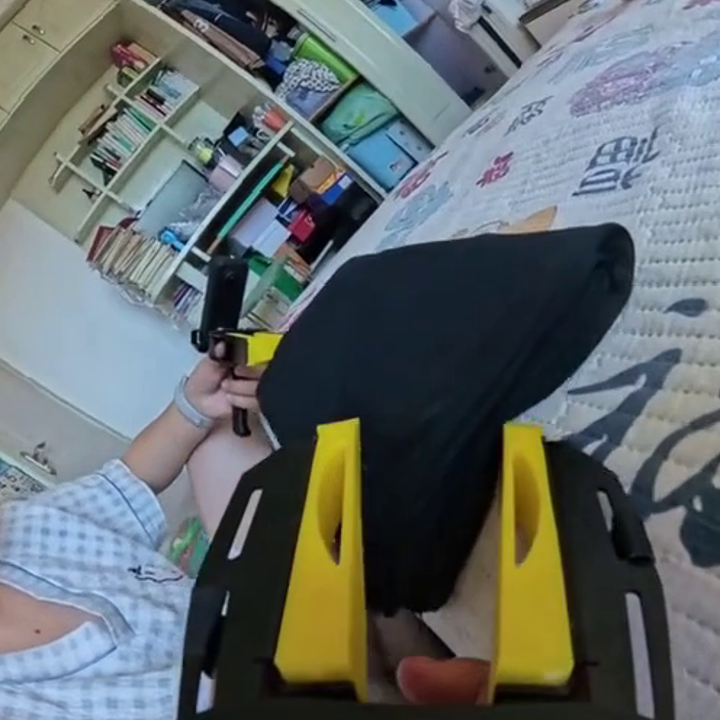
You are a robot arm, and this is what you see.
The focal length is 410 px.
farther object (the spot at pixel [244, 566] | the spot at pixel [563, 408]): The spot at pixel [563, 408].
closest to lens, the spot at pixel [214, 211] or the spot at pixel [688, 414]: The spot at pixel [688, 414].
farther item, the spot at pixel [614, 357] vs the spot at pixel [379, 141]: The spot at pixel [379, 141].
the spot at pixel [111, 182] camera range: 219.0 cm.
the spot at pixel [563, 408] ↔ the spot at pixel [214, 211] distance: 220.4 cm.
